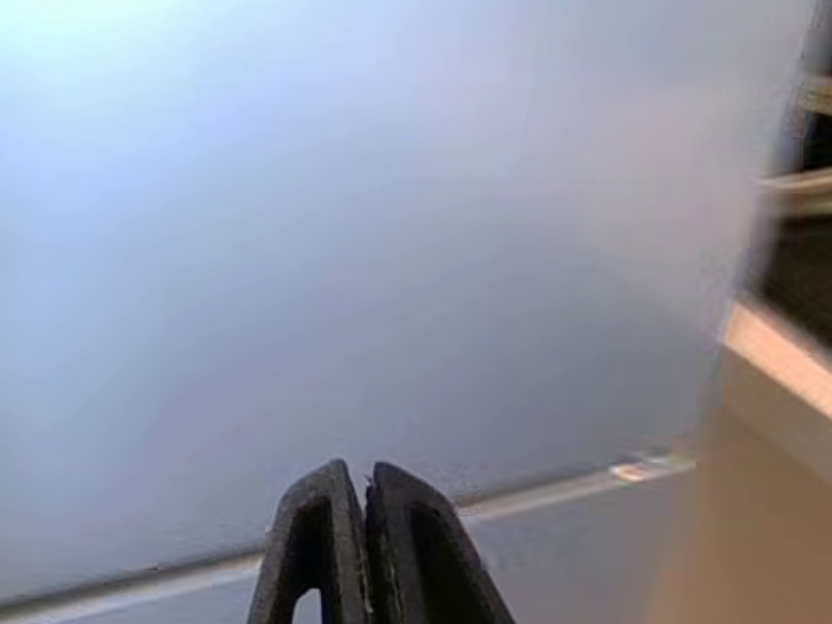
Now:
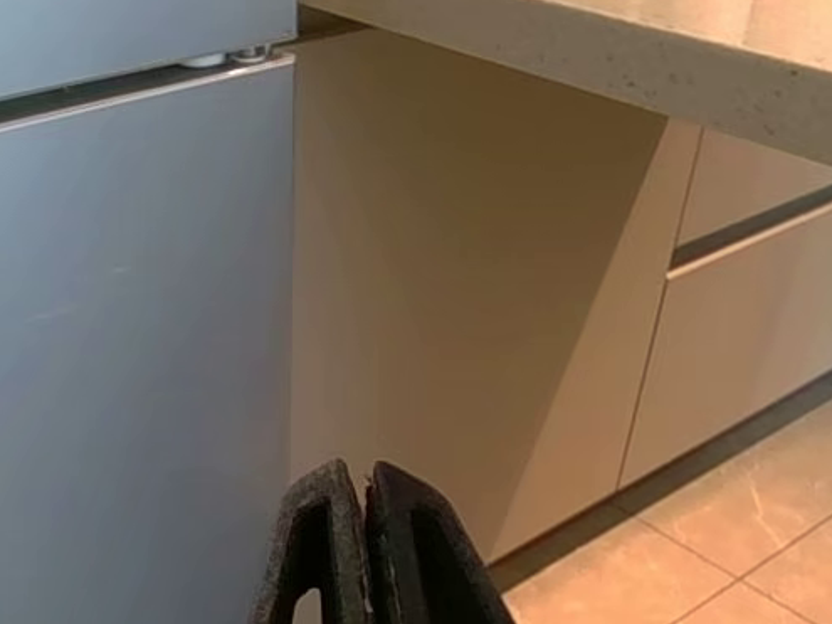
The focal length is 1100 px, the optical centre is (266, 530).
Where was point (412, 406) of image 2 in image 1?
out of view
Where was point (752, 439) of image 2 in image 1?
out of view
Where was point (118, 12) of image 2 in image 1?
[538, 439]
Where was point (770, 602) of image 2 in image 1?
out of view
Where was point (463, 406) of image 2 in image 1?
out of view
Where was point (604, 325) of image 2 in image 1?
out of view
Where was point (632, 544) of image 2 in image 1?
out of view
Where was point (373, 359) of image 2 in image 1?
out of view
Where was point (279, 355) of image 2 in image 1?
out of view
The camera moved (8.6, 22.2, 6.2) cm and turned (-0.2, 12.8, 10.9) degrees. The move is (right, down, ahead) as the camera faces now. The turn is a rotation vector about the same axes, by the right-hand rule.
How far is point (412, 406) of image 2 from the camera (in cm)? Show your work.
Match in image 1: out of view, so can't triangulate
Depth by eye ≈ 111.3 cm
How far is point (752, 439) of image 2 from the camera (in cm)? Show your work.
Match in image 1: out of view, so can't triangulate
Depth by eye ≈ 173.6 cm
